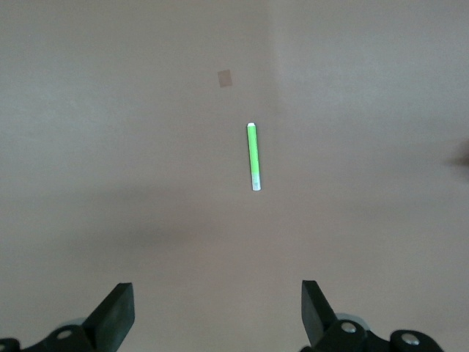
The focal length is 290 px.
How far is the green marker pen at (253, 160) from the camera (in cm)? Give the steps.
Real span ~ 13.3 cm
Edges: (251, 122), (256, 190)
Span in the image = sqrt((256 - 251)**2 + (190 - 122)**2) = 68 px
Distance = focal length * real span / span in the image = 290 * 13.3 / 68 = 56.7 cm
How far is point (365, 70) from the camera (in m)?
0.535
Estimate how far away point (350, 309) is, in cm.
61.9
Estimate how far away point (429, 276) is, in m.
0.605
